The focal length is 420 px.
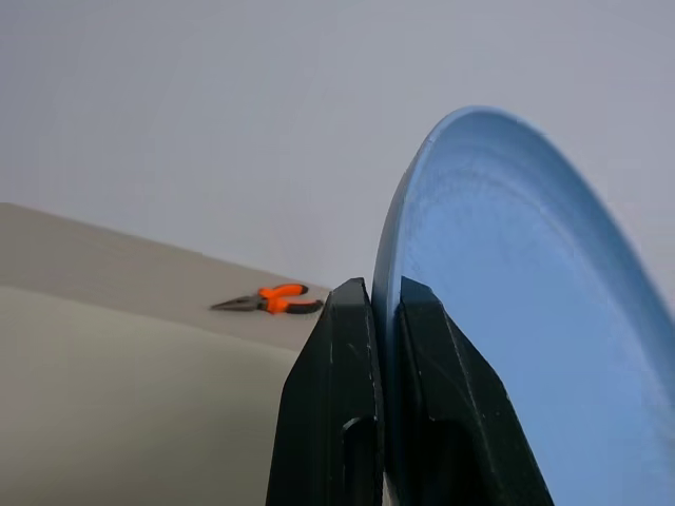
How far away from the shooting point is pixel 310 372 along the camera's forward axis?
2.54 inches

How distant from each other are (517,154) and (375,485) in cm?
15.9

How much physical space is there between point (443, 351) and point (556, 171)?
0.525 ft

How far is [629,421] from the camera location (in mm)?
187

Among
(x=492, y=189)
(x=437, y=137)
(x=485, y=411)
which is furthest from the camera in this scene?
(x=492, y=189)

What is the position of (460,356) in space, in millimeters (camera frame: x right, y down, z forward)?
(20, 17, 68)

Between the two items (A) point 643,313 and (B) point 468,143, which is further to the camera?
(A) point 643,313

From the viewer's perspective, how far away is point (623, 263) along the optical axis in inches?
8.26

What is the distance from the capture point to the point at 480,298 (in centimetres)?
15.0

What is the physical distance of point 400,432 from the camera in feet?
0.228

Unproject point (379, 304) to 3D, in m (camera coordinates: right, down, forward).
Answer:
(0.008, 0.010, 0.084)

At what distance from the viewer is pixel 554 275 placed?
0.193 meters

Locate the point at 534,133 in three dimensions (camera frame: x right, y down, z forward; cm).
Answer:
(8.5, -5.2, 17.8)

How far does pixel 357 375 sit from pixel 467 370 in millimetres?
18

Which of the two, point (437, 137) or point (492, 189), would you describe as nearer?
point (437, 137)

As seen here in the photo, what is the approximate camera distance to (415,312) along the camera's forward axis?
76mm

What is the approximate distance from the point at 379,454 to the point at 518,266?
13.6cm

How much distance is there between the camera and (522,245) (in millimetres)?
182

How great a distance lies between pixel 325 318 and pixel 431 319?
0.75 inches

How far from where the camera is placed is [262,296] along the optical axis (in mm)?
523

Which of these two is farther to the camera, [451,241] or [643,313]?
[643,313]

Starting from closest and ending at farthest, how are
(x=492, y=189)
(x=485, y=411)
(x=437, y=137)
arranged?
(x=485, y=411), (x=437, y=137), (x=492, y=189)
